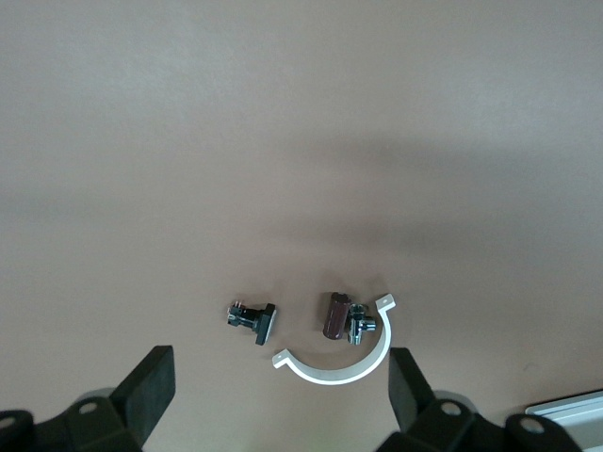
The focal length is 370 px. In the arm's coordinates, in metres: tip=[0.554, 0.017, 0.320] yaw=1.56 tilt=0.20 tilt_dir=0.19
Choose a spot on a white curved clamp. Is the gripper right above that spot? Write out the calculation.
White curved clamp: pixel (344, 376)
Going straight down, the gripper lands at: (286, 208)
Gap right in the picture ≈ 0.079 m
Gap up in the picture ≈ -0.263 m
Picture right, in the arm's axes = (cos(yaw), sin(yaw)) = (cos(1.56), sin(1.56)) = (0.011, 1.000)
Picture up, in the arm's axes = (-sin(yaw), cos(yaw)) = (-1.000, 0.011)
Move = gap right × picture right + gap up × picture up = 0.079 × (0.011, 1.000) + (-0.263) × (-1.000, 0.011) = (0.264, 0.076) m
New position = tip + move = (0.554, 0.017) + (0.264, 0.076) = (0.818, 0.093) m
Length of the move = √(0.264² + 0.076²) = 0.275 m
Lined up (within 0.02 m)? 0.275 ≥ 0.02, so no
